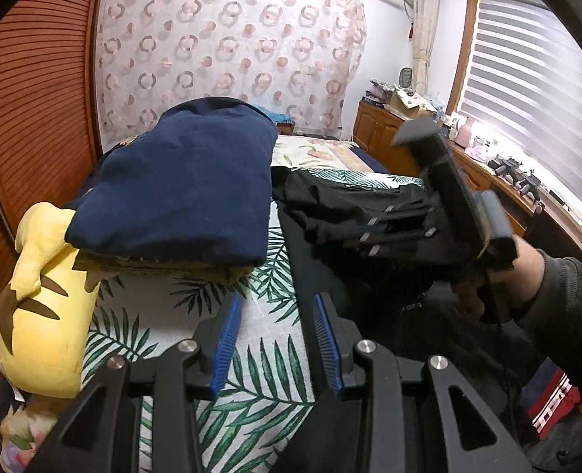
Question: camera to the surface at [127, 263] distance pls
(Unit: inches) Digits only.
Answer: 7.2

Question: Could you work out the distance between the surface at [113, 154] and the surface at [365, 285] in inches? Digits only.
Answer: 10.7

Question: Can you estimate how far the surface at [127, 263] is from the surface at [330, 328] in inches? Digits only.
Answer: 7.2

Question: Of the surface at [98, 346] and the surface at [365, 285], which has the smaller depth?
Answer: surface at [98, 346]

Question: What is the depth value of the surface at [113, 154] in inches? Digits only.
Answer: 6.7

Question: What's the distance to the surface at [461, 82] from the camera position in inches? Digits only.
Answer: 53.4

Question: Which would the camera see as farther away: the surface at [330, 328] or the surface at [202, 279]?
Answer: surface at [202, 279]

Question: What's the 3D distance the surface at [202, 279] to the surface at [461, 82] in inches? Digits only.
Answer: 90.2

